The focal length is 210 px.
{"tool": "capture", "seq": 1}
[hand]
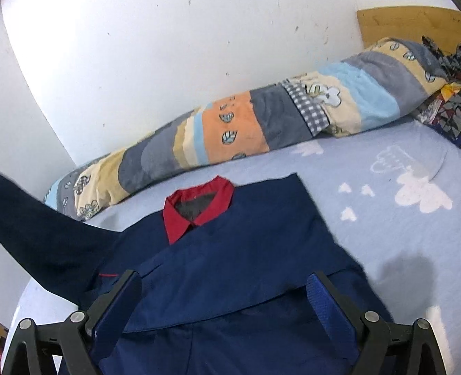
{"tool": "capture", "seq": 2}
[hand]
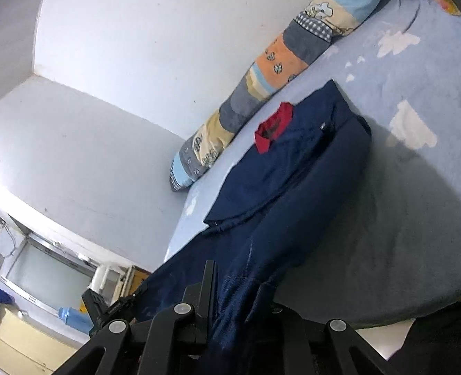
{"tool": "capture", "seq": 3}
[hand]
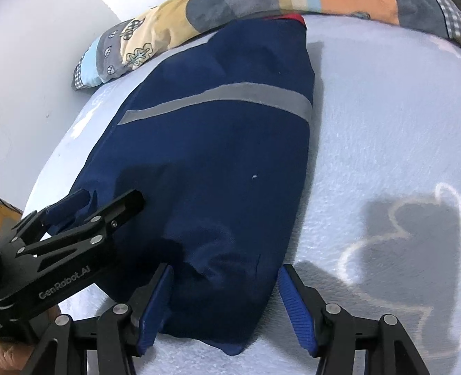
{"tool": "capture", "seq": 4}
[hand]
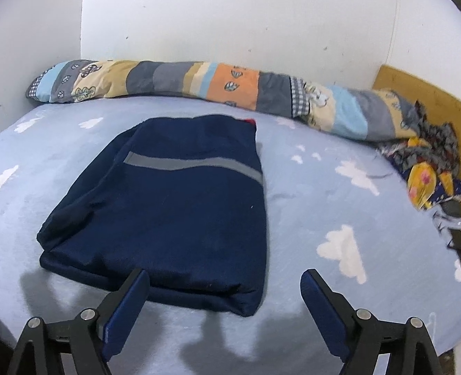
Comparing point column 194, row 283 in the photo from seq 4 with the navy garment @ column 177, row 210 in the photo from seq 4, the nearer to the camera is point column 194, row 283 in the photo from seq 4.
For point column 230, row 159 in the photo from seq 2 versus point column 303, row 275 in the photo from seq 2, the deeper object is point column 230, row 159 in the photo from seq 2.
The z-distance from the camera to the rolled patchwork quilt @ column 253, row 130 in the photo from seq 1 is 546 mm.
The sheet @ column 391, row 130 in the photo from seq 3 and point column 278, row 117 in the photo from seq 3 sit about 99 mm from each other.
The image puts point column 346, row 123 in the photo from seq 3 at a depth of 159 mm.
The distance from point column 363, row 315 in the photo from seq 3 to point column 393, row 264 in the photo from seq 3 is 37 mm.
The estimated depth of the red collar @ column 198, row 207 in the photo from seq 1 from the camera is 456 mm.
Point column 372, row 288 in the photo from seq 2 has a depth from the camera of 178 mm.
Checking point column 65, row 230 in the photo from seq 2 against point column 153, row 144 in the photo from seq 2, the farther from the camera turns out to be point column 153, row 144 in the photo from seq 2.
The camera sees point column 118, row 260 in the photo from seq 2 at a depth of 1094 mm.
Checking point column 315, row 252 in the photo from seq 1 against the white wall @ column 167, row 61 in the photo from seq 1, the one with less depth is point column 315, row 252 in the photo from seq 1.
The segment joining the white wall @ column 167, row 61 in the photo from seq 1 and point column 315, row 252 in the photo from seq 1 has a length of 1033 mm.
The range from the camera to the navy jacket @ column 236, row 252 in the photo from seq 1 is 304 mm.
